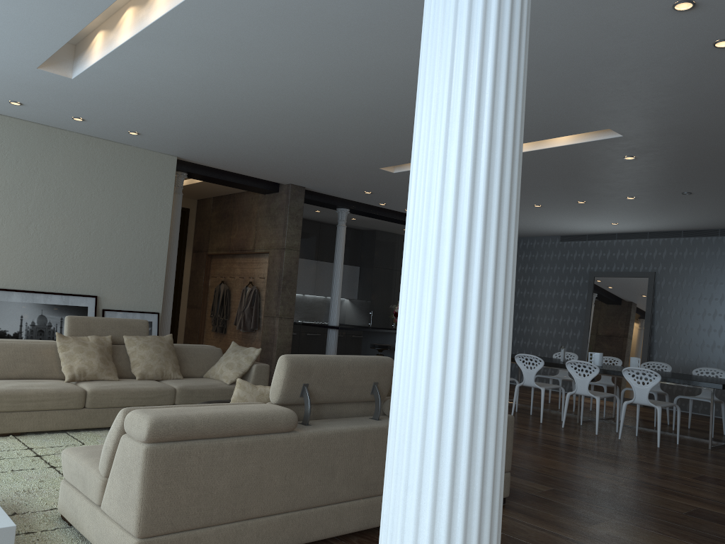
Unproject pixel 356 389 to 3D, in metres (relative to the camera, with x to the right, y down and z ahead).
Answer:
(-0.03, 0.66, 3.52)

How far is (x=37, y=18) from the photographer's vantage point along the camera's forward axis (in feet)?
13.9

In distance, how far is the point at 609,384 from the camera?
9003 mm

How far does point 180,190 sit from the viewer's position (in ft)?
28.2

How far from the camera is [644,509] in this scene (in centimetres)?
431

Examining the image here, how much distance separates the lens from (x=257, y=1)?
3.76m

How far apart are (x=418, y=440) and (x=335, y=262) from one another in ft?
31.5

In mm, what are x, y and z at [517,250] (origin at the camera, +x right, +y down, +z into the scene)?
(3202, -445, 12938)

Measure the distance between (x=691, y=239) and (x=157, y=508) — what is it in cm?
1019

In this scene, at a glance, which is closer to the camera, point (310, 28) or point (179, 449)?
point (179, 449)

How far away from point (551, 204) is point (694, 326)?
3391 millimetres

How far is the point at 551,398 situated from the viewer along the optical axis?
1067cm

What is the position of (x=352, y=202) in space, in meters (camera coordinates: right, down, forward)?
(-0.17, -1.15, 10.44)

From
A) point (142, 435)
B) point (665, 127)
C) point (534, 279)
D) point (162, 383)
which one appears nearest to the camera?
point (142, 435)

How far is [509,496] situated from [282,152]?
15.4ft

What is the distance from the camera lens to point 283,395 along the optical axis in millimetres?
3209

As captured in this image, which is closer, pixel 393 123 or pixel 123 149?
pixel 393 123

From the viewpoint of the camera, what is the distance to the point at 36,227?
22.9 feet

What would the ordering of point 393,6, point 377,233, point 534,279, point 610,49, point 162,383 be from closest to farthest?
1. point 393,6
2. point 610,49
3. point 162,383
4. point 534,279
5. point 377,233

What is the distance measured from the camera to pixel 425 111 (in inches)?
36.9

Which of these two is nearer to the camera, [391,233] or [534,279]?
[534,279]

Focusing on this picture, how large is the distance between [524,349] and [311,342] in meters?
4.25

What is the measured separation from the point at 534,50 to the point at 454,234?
12.1ft
